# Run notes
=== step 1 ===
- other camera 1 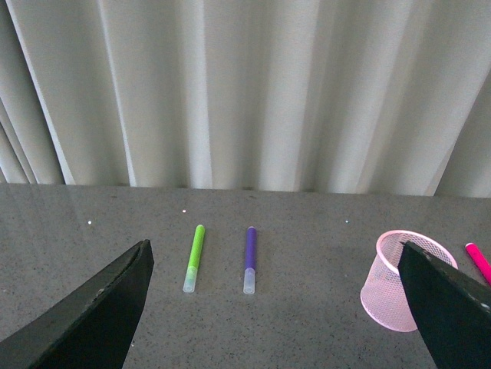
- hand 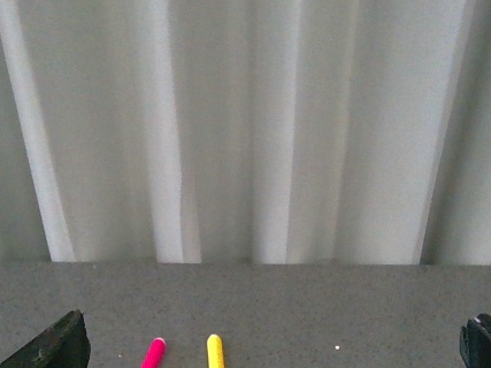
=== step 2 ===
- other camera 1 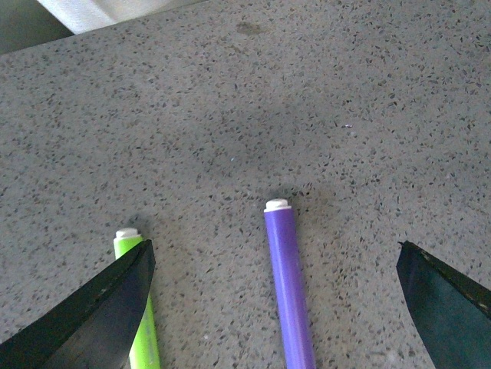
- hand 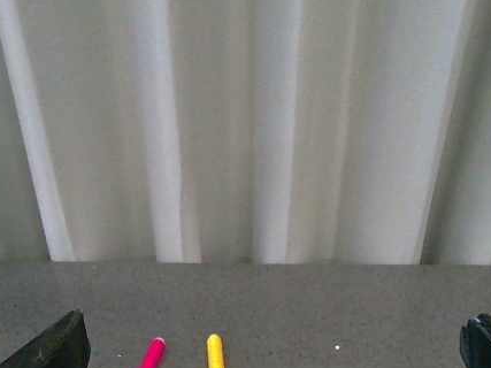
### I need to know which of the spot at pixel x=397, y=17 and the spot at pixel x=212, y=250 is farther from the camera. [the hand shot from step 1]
The spot at pixel x=212, y=250

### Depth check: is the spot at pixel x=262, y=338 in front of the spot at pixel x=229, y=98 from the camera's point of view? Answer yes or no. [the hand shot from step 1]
Yes

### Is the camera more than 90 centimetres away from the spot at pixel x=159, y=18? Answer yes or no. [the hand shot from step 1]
No

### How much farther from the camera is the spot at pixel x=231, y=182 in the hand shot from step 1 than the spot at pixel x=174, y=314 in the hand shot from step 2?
9.4 centimetres

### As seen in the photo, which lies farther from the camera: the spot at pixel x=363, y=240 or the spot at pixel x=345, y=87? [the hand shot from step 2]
The spot at pixel x=363, y=240

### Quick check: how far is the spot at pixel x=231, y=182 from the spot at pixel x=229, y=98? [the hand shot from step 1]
11.7 centimetres

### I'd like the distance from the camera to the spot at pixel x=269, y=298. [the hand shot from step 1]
57.5 centimetres

